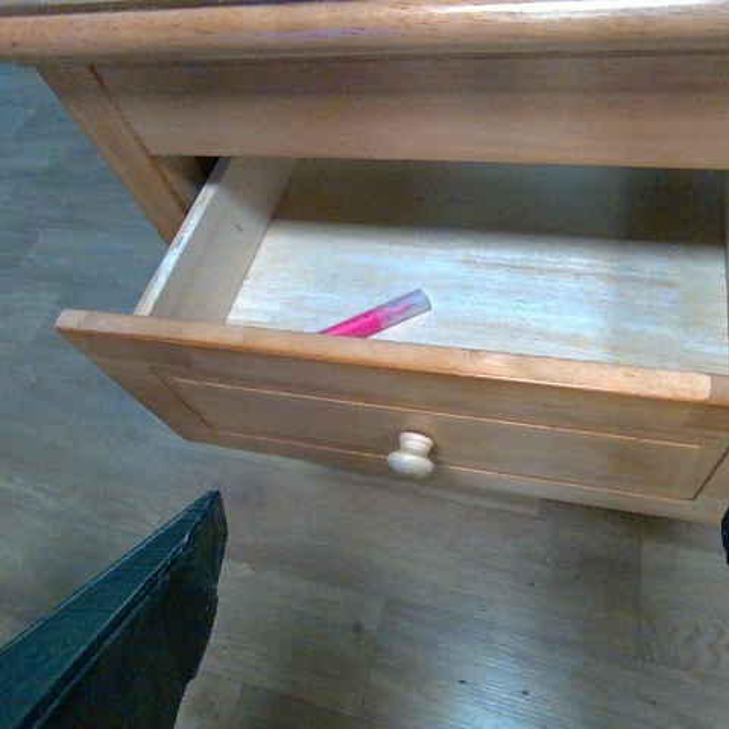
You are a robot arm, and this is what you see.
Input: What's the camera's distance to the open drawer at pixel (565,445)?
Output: 11.2 in or so.
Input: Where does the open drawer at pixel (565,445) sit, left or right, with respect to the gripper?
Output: For the open drawer at pixel (565,445), it's right.
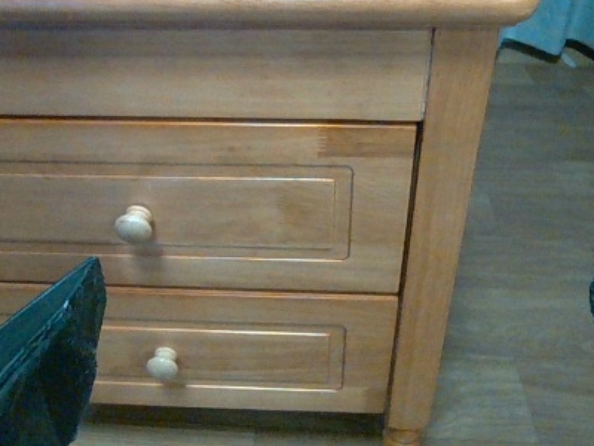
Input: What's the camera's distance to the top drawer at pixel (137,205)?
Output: 16.0 in or so.
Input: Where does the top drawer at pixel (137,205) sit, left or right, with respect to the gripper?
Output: For the top drawer at pixel (137,205), it's left.
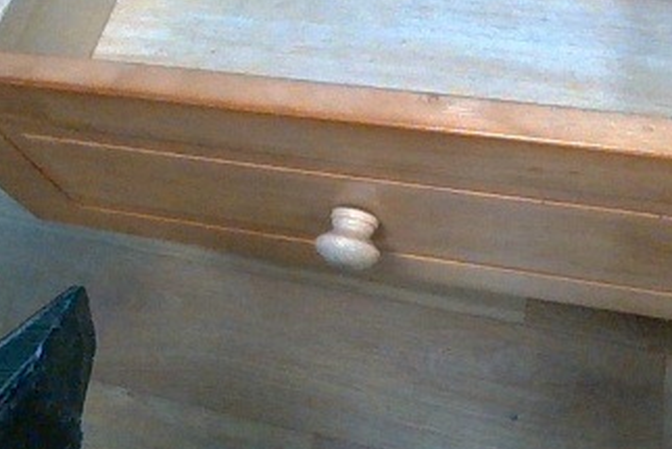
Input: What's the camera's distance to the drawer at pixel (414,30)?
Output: 15.7 in or so.
